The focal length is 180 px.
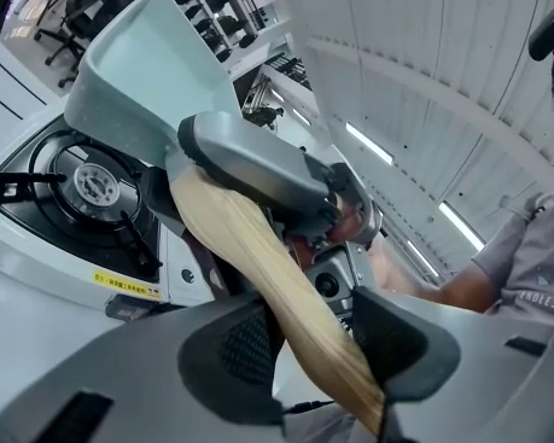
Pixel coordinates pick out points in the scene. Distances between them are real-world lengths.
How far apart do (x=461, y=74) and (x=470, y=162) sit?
1075mm

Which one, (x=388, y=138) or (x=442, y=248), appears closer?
(x=388, y=138)

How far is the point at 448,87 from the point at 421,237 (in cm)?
410.4

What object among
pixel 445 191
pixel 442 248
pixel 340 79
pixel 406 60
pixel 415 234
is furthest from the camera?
pixel 415 234

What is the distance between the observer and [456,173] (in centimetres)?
163.0

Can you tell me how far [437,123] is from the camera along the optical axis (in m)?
1.465

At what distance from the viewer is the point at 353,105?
2.986 meters

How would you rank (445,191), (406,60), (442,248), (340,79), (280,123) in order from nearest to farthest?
(406,60)
(445,191)
(340,79)
(442,248)
(280,123)

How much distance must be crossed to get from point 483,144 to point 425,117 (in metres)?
0.830

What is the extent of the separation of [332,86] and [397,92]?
187.4cm

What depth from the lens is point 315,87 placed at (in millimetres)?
3491

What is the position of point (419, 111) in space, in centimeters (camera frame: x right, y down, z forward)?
(177.3, -141.3, 161.6)

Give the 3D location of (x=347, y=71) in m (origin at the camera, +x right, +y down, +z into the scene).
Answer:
(1.085, -2.576, 2.352)

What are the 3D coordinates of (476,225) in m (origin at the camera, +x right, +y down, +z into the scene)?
(2.960, 0.146, 1.751)

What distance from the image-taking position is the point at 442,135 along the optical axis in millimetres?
1508

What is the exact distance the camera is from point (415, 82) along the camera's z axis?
125.9 cm

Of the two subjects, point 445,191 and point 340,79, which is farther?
point 340,79

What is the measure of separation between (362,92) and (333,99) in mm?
1259

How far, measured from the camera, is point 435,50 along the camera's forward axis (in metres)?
0.847

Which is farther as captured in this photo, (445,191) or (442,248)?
(442,248)

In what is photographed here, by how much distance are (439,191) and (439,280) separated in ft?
10.272

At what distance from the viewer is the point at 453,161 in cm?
158.0

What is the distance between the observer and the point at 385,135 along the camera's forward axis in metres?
2.702
